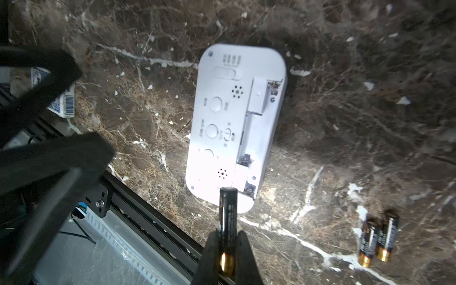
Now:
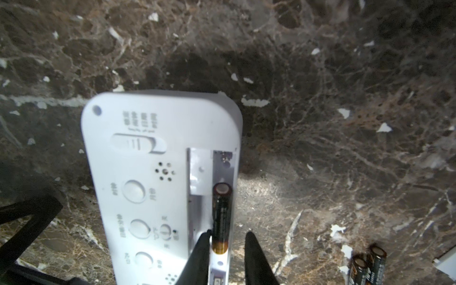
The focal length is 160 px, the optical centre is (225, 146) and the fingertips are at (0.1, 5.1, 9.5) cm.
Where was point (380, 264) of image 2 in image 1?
[392, 225]
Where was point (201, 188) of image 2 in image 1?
[255, 107]
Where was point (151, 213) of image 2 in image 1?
[222, 119]
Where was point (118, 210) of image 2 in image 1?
[203, 116]
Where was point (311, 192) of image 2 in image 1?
[334, 149]
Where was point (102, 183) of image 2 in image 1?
[200, 97]
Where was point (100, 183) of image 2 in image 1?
[198, 97]
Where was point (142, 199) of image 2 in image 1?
[219, 110]
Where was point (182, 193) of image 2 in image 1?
[244, 107]
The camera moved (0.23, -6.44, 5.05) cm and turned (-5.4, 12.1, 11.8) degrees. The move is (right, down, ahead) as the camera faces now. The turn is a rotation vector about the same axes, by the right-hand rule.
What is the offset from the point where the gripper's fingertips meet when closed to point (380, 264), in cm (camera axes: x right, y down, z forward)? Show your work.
Match in image 1: (392, 225)
Lens distortion: small
Corrected for the turn = (392, 225) rotated by (5.4, -12.1, -11.8) degrees = (338, 170)
Shift in y = 170 - 264 = -94 px
Pixels from centre = 170 - 146 = 24 px
Depth = (focal length · move down - pixels from centre · move ahead) / shift = (160 · (-6.44) - 24 · 5.05) / (-94) = (-1030.4 - 121.2) / (-94) = -1151.6 / (-94) = 12.3 cm
Right of the camera ≈ 12.0 cm
Down from the camera ≈ 8.5 cm
Offset = (right, down, depth) - fingertips = (12.0, 8.5, 12.3) - (0.1, 5.1, 9.5) = (11.9, 3.4, 2.8) cm
Between the fingers? no
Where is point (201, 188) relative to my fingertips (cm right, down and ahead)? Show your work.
Match in image 1: (255, 107)
Lens distortion: small
Corrected for the turn = (255, 107) rotated by (5.4, -12.1, -11.8) degrees = (211, 89)
Shift in y = 89 - 188 = -99 px
Pixels from centre = 89 - 146 = -57 px
Depth = (focal length · move down - pixels from centre · move ahead) / shift = (160 · (-6.44) - (-57) · 5.05) / (-99) = (-1030.4 - (-287.85)) / (-99) = -742.55 / (-99) = 7.5 cm
Right of the camera ≈ -1.1 cm
Down from the camera ≈ 1.8 cm
Offset = (right, down, depth) - fingertips = (-1.1, 1.8, 7.5) - (0.1, 5.1, 9.5) = (-1.2, -3.3, -2.0) cm
Between the fingers? no
